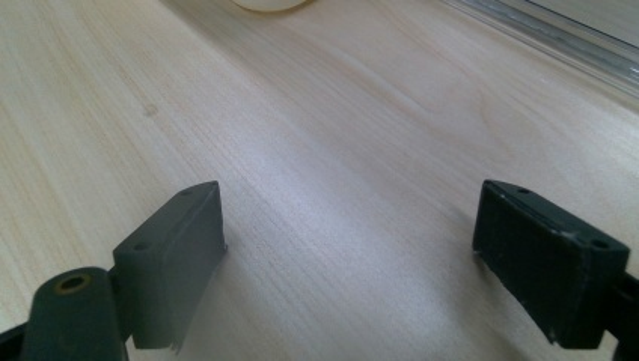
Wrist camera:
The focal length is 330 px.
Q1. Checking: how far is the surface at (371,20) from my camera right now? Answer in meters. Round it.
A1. Maybe 0.15 m.

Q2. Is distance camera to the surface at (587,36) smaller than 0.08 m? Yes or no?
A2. no

